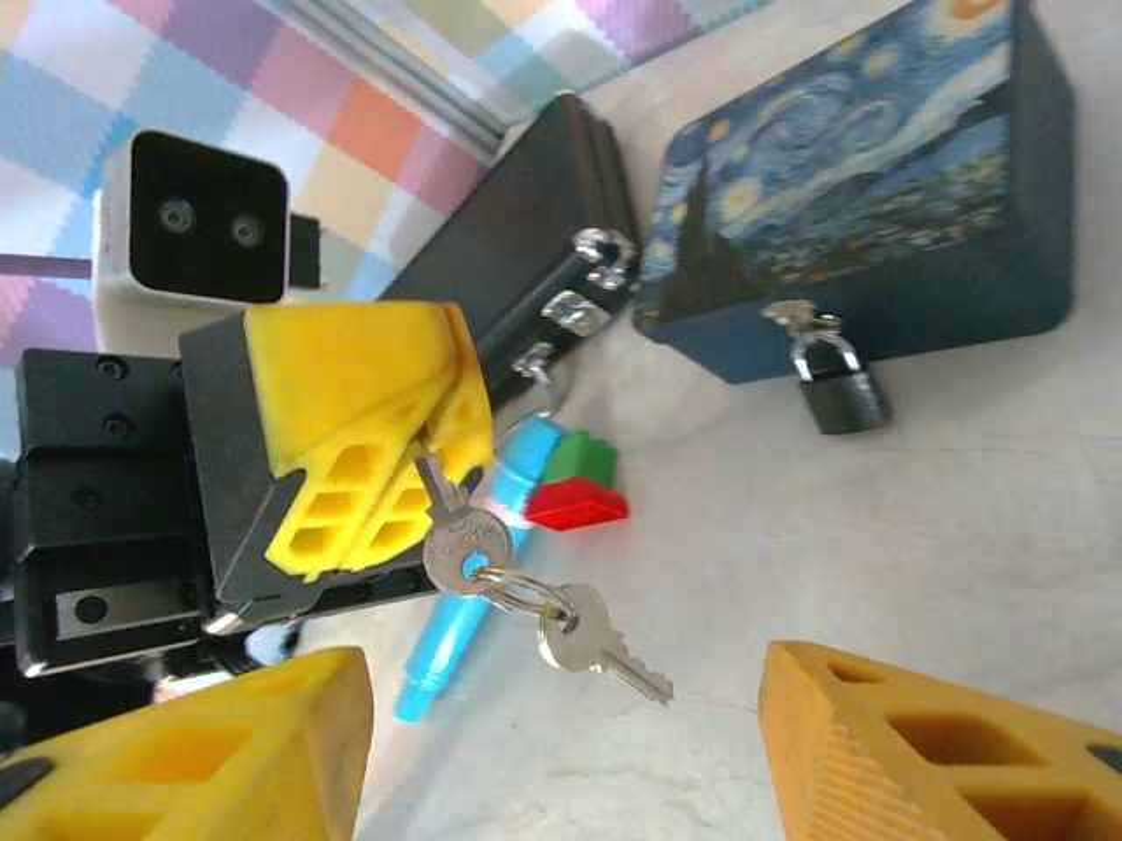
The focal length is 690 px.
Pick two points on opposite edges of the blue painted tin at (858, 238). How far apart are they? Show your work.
Actual span: about 14.2 cm
Opposite edges: (827, 48), (878, 359)
Apparent span = sqrt((878 - 827)^2 + (359 - 48)^2) = 315 px
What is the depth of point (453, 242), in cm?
60.7
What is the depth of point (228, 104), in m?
0.70
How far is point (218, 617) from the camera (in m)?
0.15
